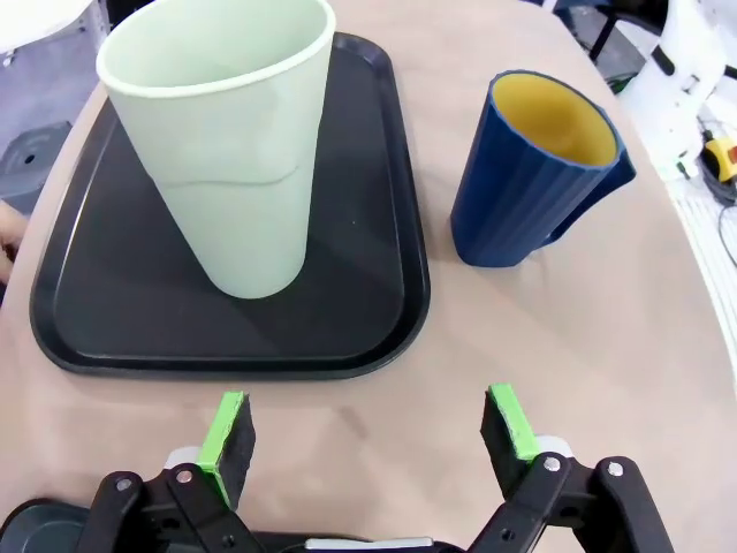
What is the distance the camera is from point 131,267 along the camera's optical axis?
0.805 ft

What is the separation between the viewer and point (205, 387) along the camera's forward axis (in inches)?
8.72

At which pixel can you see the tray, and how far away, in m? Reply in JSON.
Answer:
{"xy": [370, 265], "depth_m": 0.263}

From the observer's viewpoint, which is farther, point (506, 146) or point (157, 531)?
point (506, 146)

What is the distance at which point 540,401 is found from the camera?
9.37 inches

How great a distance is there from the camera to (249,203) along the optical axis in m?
0.159

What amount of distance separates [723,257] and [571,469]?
2.326ft

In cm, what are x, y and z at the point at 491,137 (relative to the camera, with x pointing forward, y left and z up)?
(19.1, -6.1, 7.2)

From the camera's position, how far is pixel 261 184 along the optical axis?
152 mm

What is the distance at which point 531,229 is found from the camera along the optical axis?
0.751 ft

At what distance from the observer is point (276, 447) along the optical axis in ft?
0.692

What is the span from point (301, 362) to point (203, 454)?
128 millimetres

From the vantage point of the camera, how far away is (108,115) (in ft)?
0.997

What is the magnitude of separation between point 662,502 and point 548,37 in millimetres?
560

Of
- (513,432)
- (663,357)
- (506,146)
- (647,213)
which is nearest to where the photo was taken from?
(513,432)

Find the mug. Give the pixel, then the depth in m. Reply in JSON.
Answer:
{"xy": [534, 167], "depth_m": 0.180}

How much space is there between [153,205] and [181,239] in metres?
0.041

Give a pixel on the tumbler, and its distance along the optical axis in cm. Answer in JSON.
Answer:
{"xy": [225, 151], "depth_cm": 12.7}

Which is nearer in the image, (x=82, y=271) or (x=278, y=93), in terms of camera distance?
(x=278, y=93)

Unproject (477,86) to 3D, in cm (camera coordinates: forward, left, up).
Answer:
(37.6, -10.9, 19.6)
